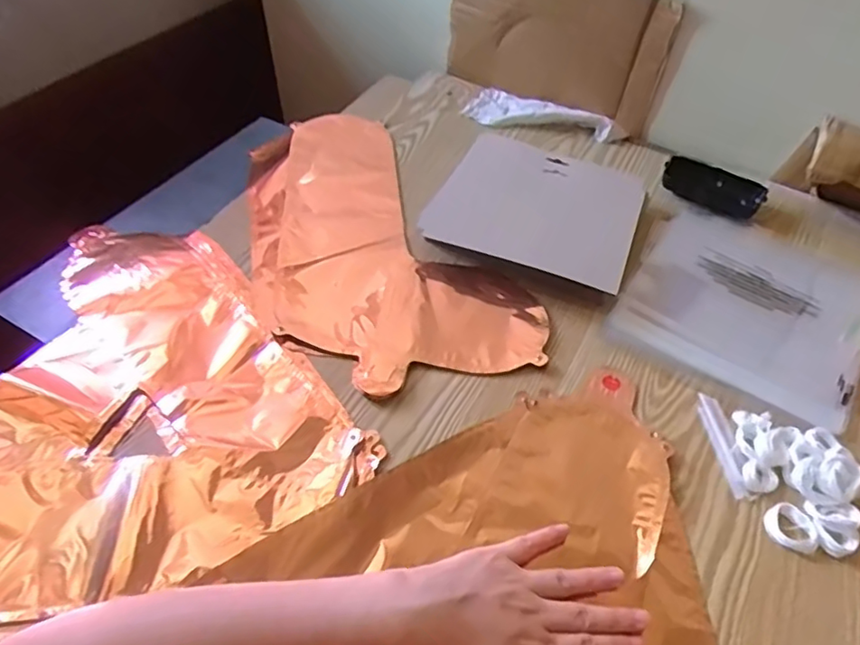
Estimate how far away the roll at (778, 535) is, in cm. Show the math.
Edges: (767, 510), (817, 549)
True size ≈ 4.6 cm
Apparent size = √((817 - 767)² + (549 - 510)²) = 63 px
Focal length ≈ 580 px
Depth = focal length · true size / apparent size = 580 · 4.6 / 63 = 42.3 cm
